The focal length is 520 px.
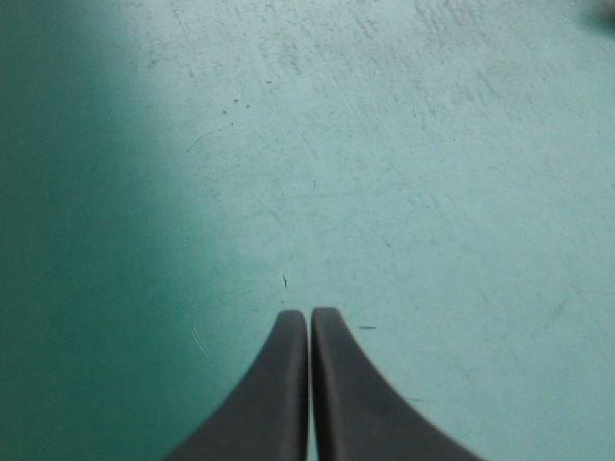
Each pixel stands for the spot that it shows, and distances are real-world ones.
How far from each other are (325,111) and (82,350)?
21.2 centimetres

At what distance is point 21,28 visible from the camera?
409mm

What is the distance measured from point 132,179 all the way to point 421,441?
0.966 feet

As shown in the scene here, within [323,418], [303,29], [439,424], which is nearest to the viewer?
[323,418]

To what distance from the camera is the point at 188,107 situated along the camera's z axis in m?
0.361

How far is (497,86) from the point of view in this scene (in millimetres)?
368

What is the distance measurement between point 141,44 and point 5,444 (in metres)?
0.288

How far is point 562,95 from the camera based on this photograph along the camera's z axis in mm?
362

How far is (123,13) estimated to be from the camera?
42.0 centimetres

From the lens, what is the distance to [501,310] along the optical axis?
0.278 meters

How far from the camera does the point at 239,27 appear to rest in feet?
1.339

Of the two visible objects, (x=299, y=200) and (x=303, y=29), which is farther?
(x=303, y=29)

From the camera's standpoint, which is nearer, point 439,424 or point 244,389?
point 244,389

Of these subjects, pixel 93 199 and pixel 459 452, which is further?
pixel 93 199

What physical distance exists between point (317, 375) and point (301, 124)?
0.272 meters

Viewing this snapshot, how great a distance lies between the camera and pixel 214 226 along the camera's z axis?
30.8 cm

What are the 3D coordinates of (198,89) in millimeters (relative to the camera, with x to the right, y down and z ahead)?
(-79, -102, 371)

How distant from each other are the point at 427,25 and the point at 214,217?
23.6 centimetres

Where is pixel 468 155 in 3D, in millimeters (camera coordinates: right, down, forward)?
(104, -49, 334)

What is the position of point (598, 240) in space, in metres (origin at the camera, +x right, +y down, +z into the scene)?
(0.166, 0.005, 0.300)

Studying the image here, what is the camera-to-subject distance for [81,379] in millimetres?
262

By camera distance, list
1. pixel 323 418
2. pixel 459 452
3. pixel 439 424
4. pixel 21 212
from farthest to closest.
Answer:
pixel 21 212 > pixel 439 424 > pixel 323 418 > pixel 459 452

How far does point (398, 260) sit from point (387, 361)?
59mm
